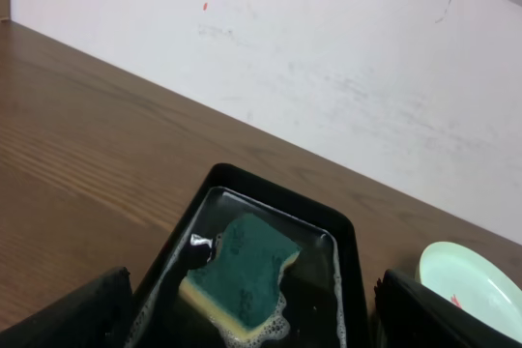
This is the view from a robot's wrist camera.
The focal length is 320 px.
**Quick one: lateral offset from the jaws to the sponge located at [241, 274]?**
Left by 1.1 centimeters.

**What's the range from the camera to the sponge located at [241, 274]?
Options: 26.6 centimeters | 12.4 centimeters**
26.6 centimeters

